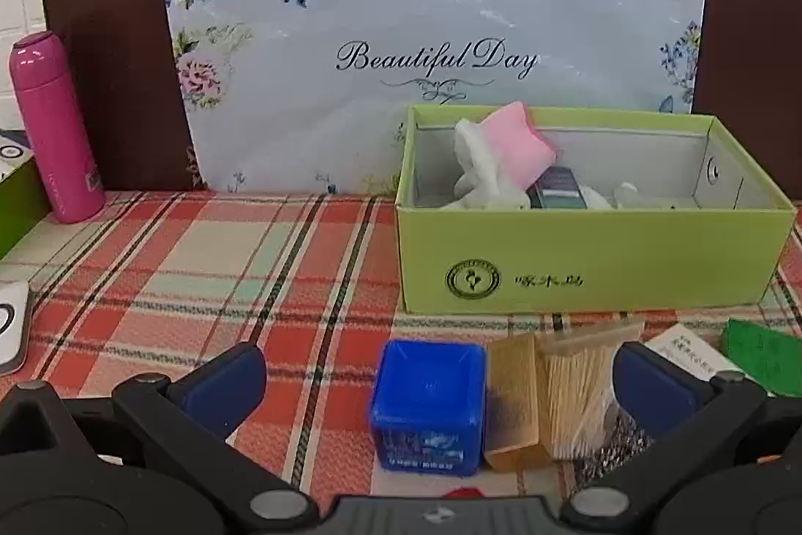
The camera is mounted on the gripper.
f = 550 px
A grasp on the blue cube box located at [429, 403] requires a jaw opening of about 56 mm.
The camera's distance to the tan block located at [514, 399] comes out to 281 mm.
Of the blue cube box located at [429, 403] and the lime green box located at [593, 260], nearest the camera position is the blue cube box.
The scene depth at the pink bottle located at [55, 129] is 433 mm.
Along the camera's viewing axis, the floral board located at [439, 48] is 453 mm out.
